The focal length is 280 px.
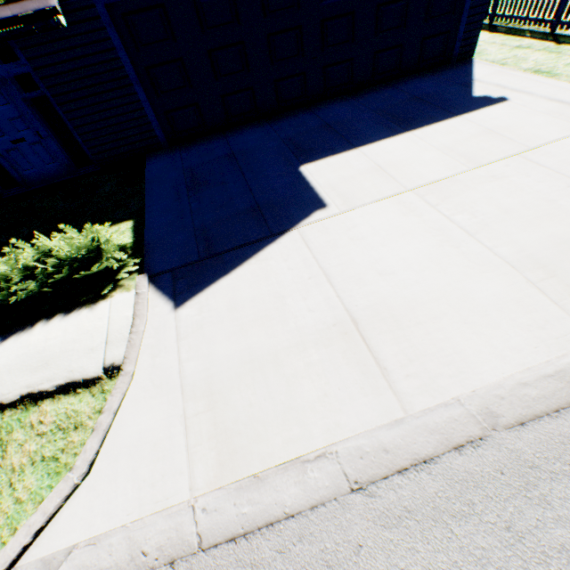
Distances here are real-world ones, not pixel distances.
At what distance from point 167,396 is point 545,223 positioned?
5.40 m

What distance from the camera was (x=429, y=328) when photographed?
3.23 meters

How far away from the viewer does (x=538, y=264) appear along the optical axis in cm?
351

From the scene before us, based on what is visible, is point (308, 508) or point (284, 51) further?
point (284, 51)

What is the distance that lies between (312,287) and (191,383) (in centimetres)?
190

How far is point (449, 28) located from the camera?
26.0 feet

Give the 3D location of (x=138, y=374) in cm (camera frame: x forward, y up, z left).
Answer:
(343, -108, 176)

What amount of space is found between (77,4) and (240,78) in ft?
11.1

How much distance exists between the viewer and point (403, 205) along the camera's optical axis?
15.5 feet

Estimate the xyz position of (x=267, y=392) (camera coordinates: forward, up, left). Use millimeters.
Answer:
(3062, -1153, 187)

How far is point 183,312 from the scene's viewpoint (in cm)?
393

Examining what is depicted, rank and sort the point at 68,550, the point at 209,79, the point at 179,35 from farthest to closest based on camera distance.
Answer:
1. the point at 209,79
2. the point at 179,35
3. the point at 68,550

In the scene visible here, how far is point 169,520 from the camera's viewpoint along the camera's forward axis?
2498 millimetres

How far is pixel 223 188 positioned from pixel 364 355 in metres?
4.54

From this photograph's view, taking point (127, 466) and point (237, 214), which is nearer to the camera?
point (127, 466)

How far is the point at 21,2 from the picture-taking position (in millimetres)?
4656

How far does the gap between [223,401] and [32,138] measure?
805cm

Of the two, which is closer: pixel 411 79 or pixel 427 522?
pixel 427 522

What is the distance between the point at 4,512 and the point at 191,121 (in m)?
8.13

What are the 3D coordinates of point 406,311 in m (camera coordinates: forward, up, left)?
(3.40, -0.31, -1.45)

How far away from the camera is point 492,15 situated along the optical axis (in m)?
10.4

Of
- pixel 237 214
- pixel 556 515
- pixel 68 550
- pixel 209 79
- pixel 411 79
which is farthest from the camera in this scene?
pixel 411 79

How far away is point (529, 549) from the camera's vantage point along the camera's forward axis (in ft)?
6.76
